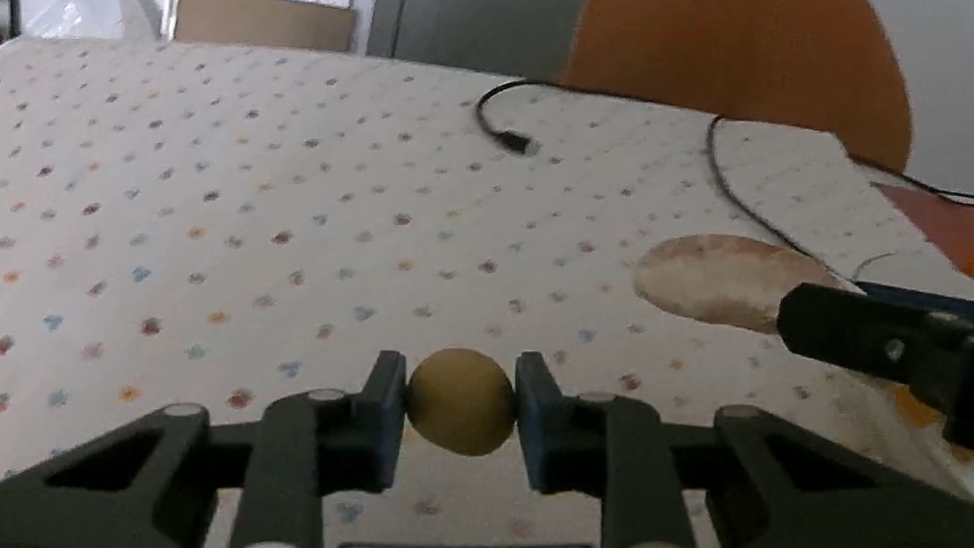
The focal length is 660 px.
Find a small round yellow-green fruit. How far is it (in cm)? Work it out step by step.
Location: (459, 410)
Edge pixels: (460, 348), (460, 455)
Size in the image = 455 − 348 = 107 px
Physical size ≈ 2.3 cm
Depth = focal length × physical size / size in the image = 660 × 2.3 / 107 = 14.2 cm
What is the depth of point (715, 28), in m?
0.691
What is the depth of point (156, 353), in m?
0.205
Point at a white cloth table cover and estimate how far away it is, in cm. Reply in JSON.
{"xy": [135, 204], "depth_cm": 27.0}
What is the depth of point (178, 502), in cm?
7.4
